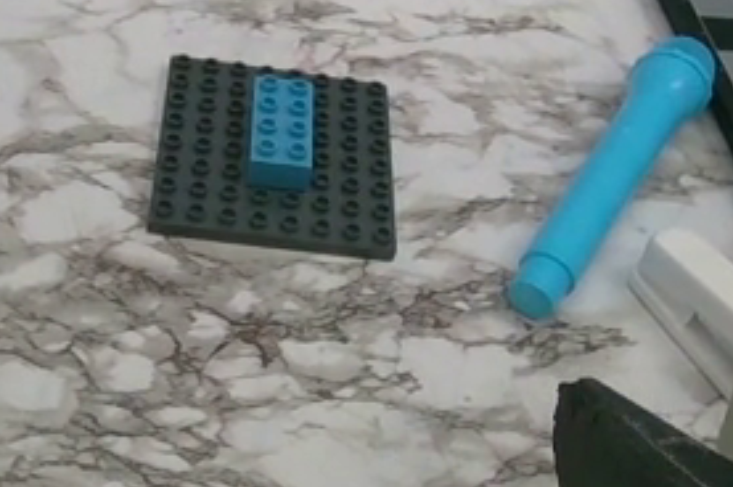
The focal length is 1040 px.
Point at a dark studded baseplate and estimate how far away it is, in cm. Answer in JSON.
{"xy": [202, 194], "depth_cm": 53.4}
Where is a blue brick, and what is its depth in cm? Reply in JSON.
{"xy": [279, 154], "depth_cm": 53.2}
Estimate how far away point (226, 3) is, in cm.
64.8
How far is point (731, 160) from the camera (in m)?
0.64
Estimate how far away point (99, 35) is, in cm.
61.1
